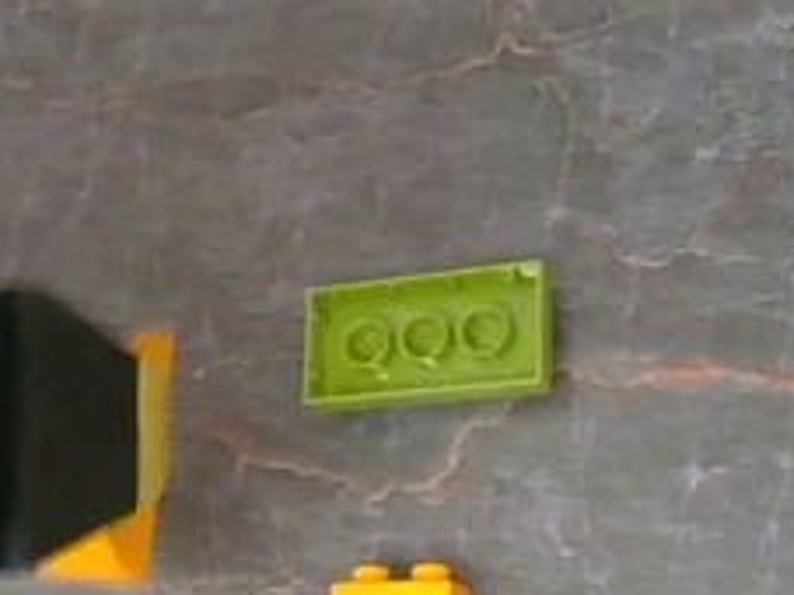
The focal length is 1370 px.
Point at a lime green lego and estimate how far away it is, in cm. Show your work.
Position in the image: (459, 334)
Edges: (420, 274), (432, 400)
Size in the image = sqrt((432 - 420)^2 + (400 - 274)^2) = 127 px
Actual size ≈ 3.3 cm
Distance from the camera = focal length * actual size / size in the image = 1370 * 3.3 / 127 = 35.6 cm
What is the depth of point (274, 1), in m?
0.405
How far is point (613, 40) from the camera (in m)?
0.356
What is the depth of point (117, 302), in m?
0.405
